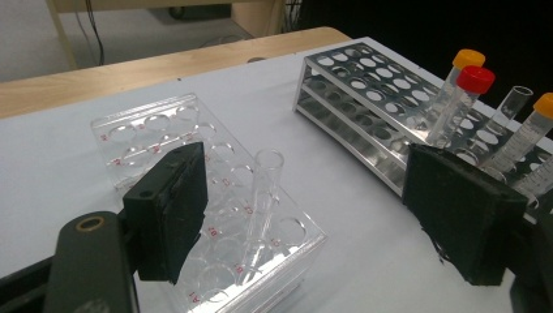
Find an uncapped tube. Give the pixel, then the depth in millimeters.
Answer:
[514,101], 244 millimeters

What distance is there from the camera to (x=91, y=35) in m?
1.714

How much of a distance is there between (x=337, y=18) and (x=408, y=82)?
1.158 metres

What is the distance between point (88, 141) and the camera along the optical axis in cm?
27.1

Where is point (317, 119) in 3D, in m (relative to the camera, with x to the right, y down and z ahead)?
(0.047, -0.043, 0.326)

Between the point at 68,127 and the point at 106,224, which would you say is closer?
the point at 106,224

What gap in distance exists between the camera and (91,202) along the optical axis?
0.747ft

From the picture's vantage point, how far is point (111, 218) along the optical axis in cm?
6.4

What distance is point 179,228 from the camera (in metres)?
0.075

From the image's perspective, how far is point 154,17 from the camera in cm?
206.3

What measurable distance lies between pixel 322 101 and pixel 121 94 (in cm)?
23.0

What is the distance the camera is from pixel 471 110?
0.281m

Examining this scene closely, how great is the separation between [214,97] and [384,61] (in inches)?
8.20

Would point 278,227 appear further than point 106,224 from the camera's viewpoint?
Yes

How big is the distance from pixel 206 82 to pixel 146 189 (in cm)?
32.6

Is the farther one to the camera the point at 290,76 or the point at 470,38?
the point at 470,38

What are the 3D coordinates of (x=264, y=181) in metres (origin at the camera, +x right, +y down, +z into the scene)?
(-0.007, 0.013, 0.150)

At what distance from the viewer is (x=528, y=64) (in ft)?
2.601

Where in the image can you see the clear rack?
(150, 131)
